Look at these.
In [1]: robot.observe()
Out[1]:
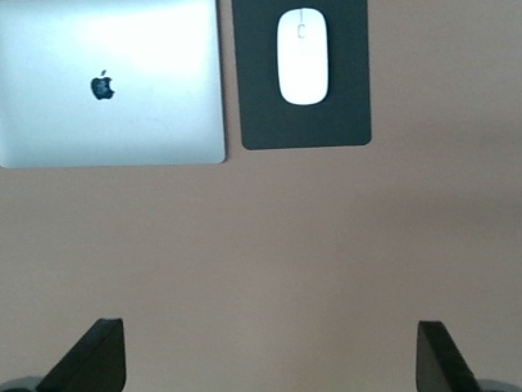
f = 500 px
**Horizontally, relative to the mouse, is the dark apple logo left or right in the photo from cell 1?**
left

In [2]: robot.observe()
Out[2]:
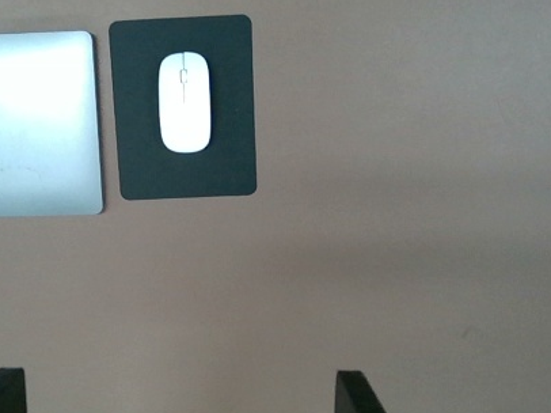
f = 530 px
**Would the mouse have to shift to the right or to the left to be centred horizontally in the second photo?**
right

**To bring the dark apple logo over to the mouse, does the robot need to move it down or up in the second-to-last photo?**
up

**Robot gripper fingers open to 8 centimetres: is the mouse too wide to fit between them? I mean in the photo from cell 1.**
no

